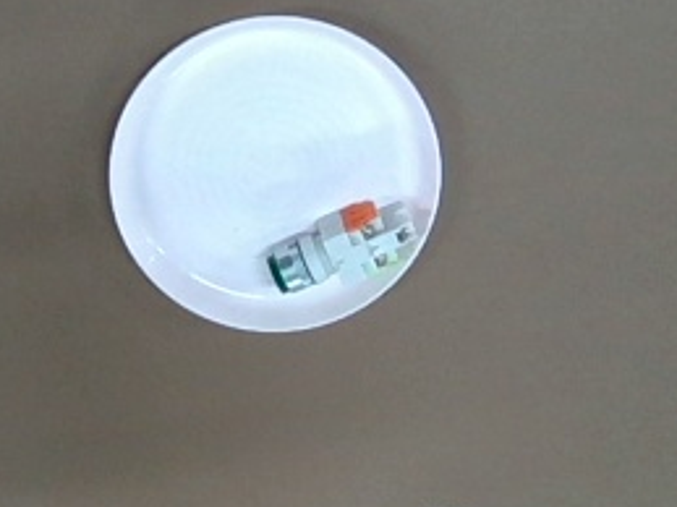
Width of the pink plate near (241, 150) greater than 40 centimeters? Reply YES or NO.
NO.
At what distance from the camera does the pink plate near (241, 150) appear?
57.5 centimeters.
